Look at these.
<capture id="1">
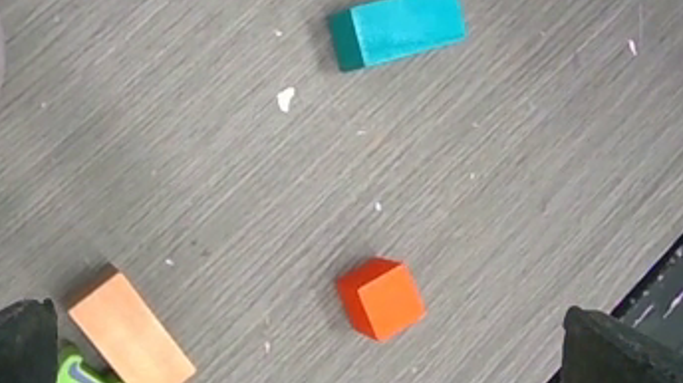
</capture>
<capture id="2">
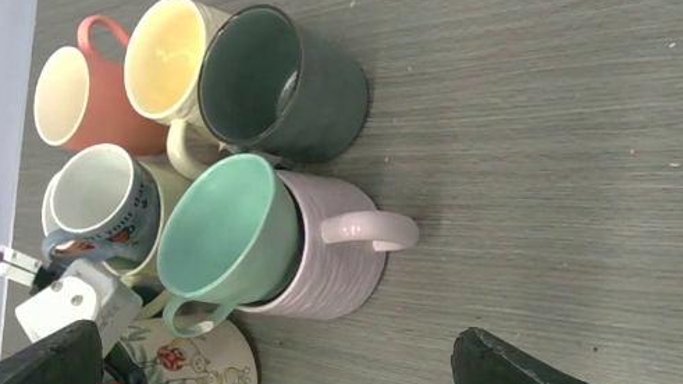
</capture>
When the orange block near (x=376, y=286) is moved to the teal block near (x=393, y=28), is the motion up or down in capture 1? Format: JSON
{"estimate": "up"}
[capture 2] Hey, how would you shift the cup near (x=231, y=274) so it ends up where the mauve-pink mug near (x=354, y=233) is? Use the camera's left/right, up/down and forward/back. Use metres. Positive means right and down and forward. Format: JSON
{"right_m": 0.068, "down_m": -0.024, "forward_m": 0.016}
